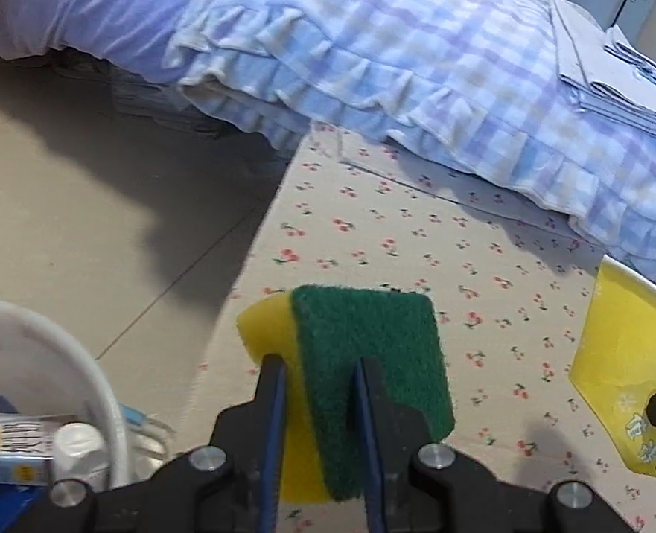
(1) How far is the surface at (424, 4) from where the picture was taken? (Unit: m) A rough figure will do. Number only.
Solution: 0.44
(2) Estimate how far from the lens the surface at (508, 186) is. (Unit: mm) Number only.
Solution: 428
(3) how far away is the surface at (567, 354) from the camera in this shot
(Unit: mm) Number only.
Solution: 349
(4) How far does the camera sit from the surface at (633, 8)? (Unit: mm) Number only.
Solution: 2752
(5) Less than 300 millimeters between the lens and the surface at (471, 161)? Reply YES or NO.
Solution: NO
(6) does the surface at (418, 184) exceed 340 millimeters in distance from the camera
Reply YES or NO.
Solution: YES
